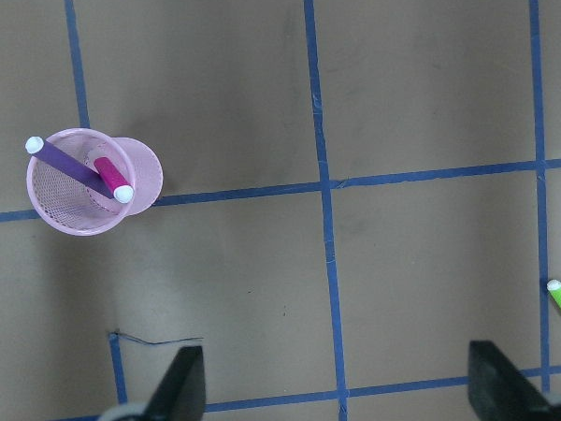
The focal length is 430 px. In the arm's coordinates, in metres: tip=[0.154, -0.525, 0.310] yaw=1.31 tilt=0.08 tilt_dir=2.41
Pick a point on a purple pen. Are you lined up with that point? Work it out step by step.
Purple pen: at (61, 160)
Where the gripper would land: (303, 237)
Error right in the image ≈ -0.189 m
Error up in the image ≈ 0.084 m
Image right, in the arm's axes = (cos(yaw), sin(yaw)) = (cos(1.31), sin(1.31)) = (0.258, 0.966)
Image up, in the arm's axes = (-sin(yaw), cos(yaw)) = (-0.966, 0.258)
Move = error right × image right + error up × image up = -0.189 × (0.258, 0.966) + 0.084 × (-0.966, 0.258) = (-0.130, -0.161) m
Target = tip + move = (0.154, -0.525) + (-0.130, -0.161) = (0.024, -0.686) m
Length of the move = √((-0.130)² + (-0.161)²) = 0.207 m
Lined up (within 0.02 m)? 0.207 ≥ 0.02, so no
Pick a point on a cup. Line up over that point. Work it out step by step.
Cup: at (139, 177)
Where the gripper would land: (303, 237)
Error right in the image ≈ -0.151 m
Error up in the image ≈ 0.070 m
Image right, in the arm's axes = (cos(yaw), sin(yaw)) = (cos(1.31), sin(1.31)) = (0.258, 0.966)
Image up, in the arm's axes = (-sin(yaw), cos(yaw)) = (-0.966, 0.258)
Move = error right × image right + error up × image up = -0.151 × (0.258, 0.966) + 0.070 × (-0.966, 0.258) = (-0.107, -0.128) m
Target = tip + move = (0.154, -0.525) + (-0.107, -0.128) = (0.047, -0.653) m
Length of the move = √((-0.107)² + (-0.128)²) = 0.167 m
Already lined up (within 0.02 m)? 0.167 ≥ 0.02, so no
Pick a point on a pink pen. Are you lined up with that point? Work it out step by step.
Pink pen: at (111, 179)
Where the gripper would land: (303, 237)
Error right in the image ≈ -0.164 m
Error up in the image ≈ 0.069 m
Image right, in the arm's axes = (cos(yaw), sin(yaw)) = (cos(1.31), sin(1.31)) = (0.258, 0.966)
Image up, in the arm's axes = (-sin(yaw), cos(yaw)) = (-0.966, 0.258)
Move = error right × image right + error up × image up = -0.164 × (0.258, 0.966) + 0.069 × (-0.966, 0.258) = (-0.109, -0.141) m
Target = tip + move = (0.154, -0.525) + (-0.109, -0.141) = (0.045, -0.666) m
Length of the move = √((-0.109)² + (-0.141)²) = 0.178 m
Lined up (within 0.02 m)? 0.178 ≥ 0.02, so no
